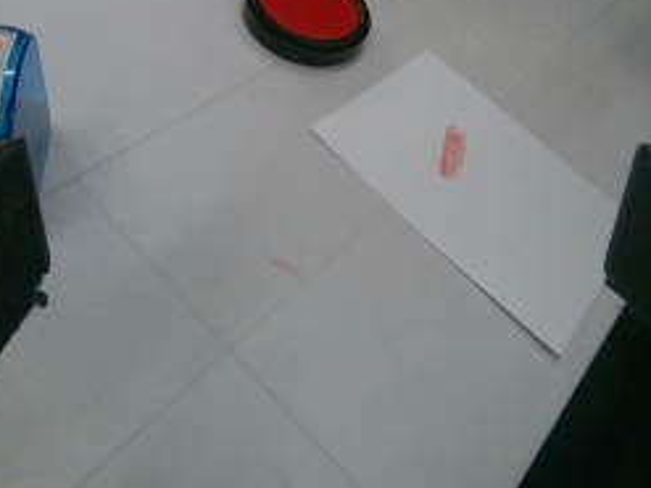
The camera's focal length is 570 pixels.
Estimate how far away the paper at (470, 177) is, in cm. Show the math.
Physical span: about 14.6 cm
Opposite edges: (373, 90), (599, 292)
Span in the image = sqrt((599 - 373)^2 + (292 - 90)^2) = 303 px
Depth = focal length * physical span / span in the image = 570 * 14.6 / 303 = 27.5 cm
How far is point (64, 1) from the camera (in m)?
0.277
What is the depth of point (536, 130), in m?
0.316
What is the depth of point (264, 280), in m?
0.225
